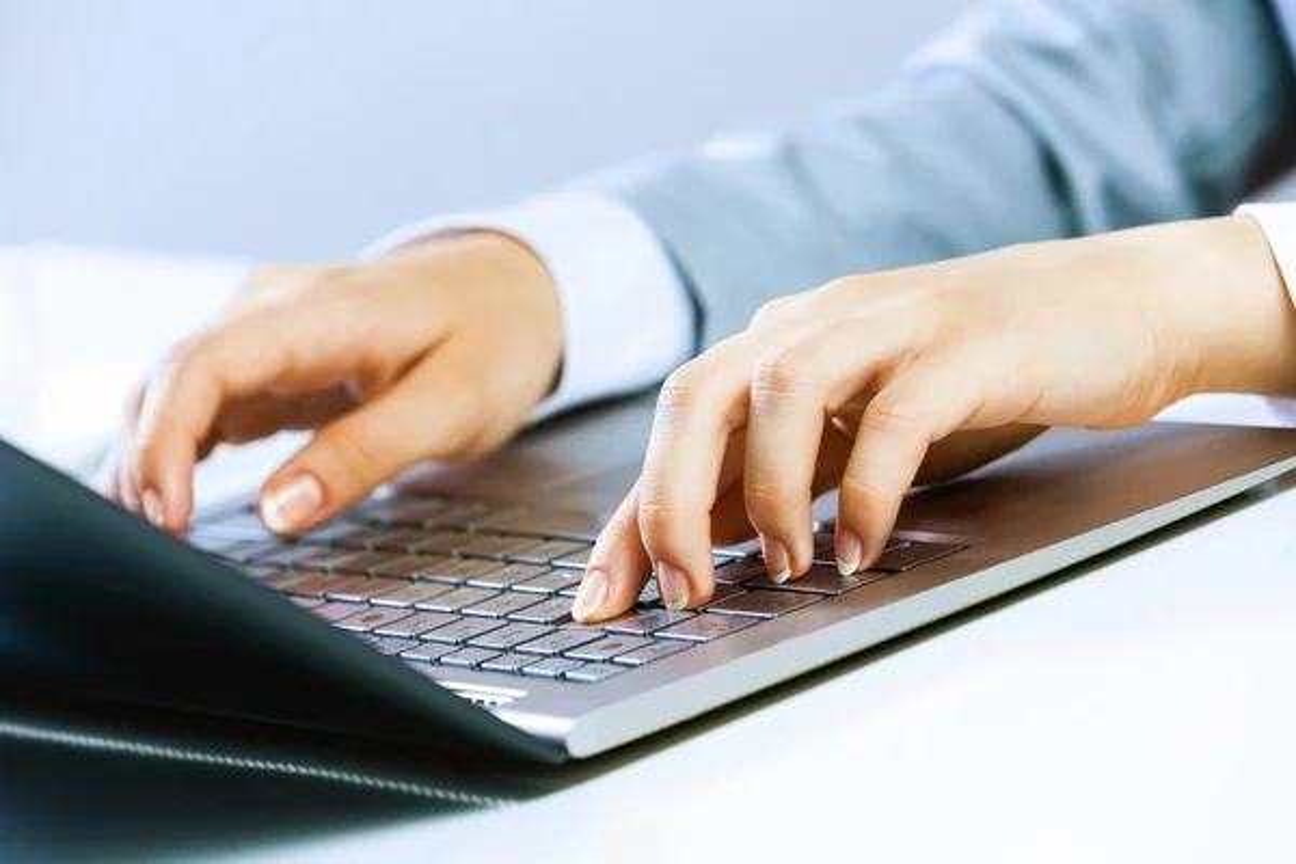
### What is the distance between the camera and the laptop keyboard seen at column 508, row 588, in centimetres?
84.5 centimeters

